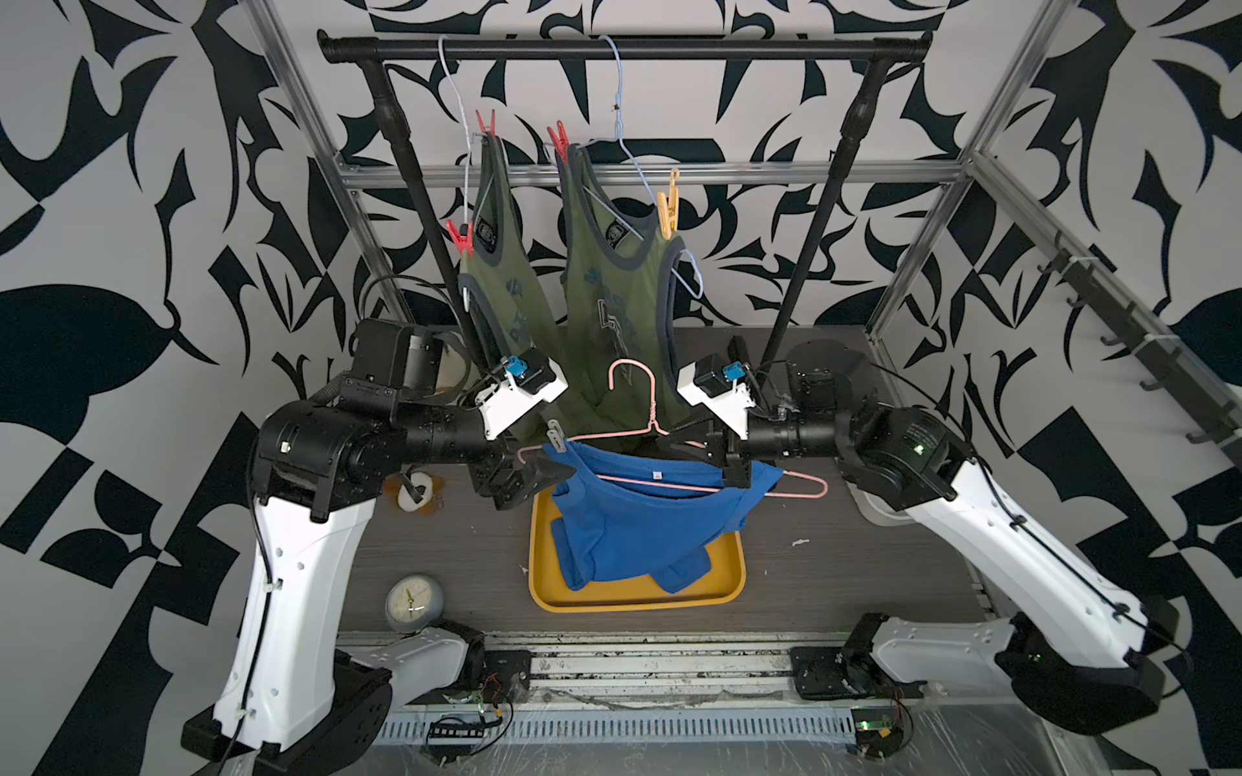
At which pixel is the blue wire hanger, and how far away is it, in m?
(687, 269), 1.162 m
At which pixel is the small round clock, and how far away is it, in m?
(413, 603), 0.789 m
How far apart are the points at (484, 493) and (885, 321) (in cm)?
111.3
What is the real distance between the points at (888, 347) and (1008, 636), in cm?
89.0
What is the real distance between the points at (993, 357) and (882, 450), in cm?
64.7
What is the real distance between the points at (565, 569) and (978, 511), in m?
0.629
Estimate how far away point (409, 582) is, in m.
0.812
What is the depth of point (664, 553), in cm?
85.1
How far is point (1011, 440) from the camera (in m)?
0.851
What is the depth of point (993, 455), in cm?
88.1
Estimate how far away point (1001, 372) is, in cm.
87.3
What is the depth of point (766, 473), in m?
0.570
